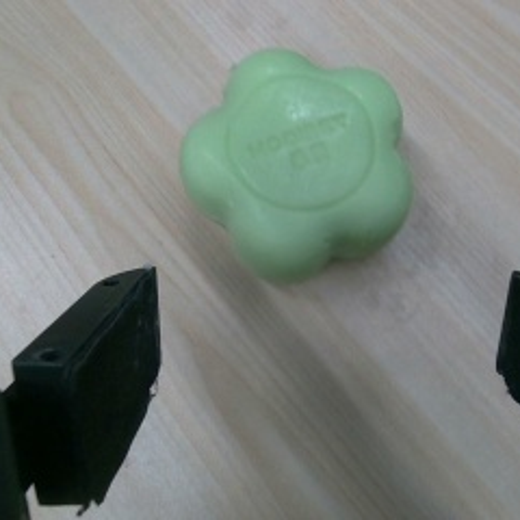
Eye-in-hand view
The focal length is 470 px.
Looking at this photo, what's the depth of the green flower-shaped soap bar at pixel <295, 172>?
~4.8 in.
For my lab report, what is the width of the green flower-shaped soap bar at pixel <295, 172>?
~2.3 in.
